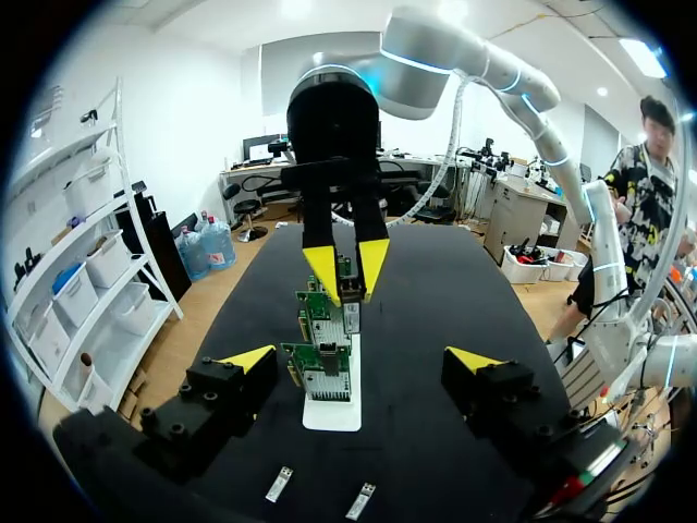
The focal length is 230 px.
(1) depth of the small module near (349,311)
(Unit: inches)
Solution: approximately 6 in
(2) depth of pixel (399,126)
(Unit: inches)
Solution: approximately 96 in
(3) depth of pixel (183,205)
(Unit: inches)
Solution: approximately 70 in
